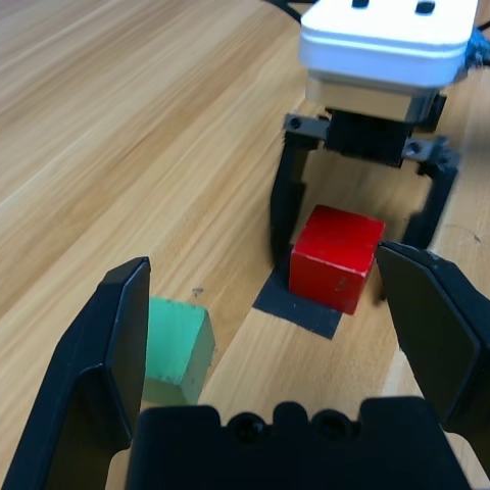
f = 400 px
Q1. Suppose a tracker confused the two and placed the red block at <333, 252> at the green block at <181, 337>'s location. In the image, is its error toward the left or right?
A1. left

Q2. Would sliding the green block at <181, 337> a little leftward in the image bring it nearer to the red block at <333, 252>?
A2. no

